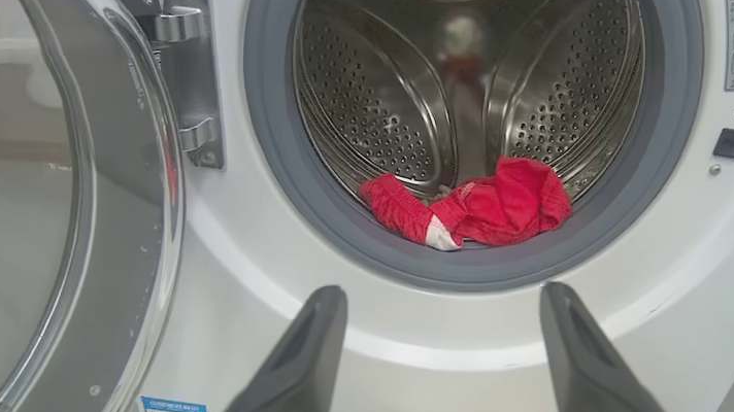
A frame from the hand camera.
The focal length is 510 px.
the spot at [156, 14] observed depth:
325 mm
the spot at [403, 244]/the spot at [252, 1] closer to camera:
the spot at [252, 1]
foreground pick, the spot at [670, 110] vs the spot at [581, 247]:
the spot at [670, 110]
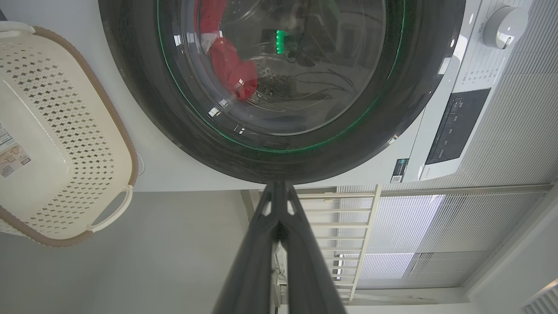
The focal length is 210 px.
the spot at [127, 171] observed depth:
434 mm
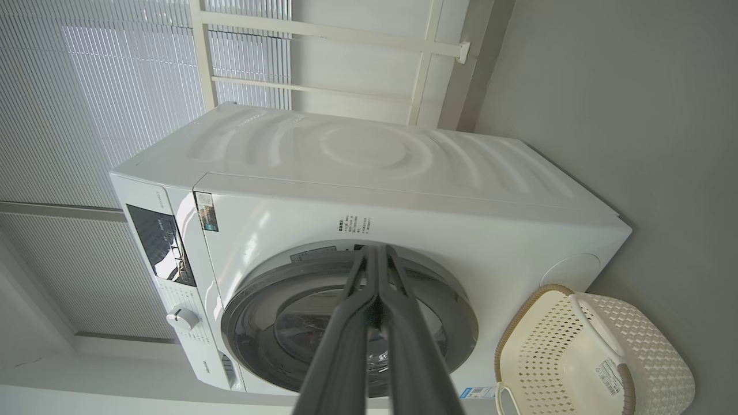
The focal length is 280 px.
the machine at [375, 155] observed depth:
547 mm
